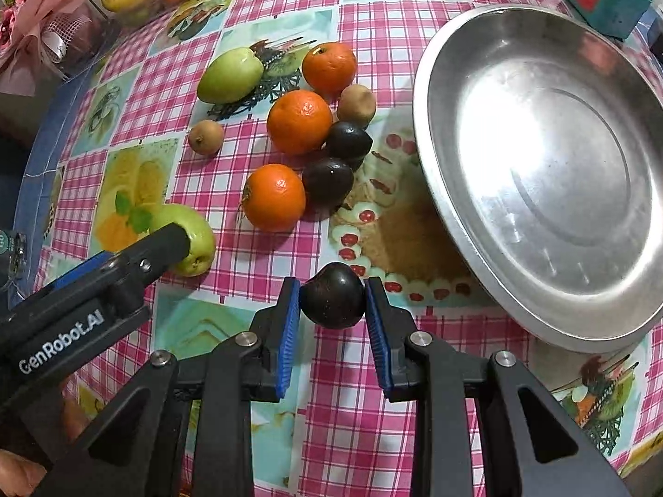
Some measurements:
Which direction, right or left, would a robot push the dark plum to get it to the steel plate at pixel (558, 302)?
=> Right
Considering only width, is the dark plum narrow enough to pass between fingers opened to 12 millimetres?
=> No
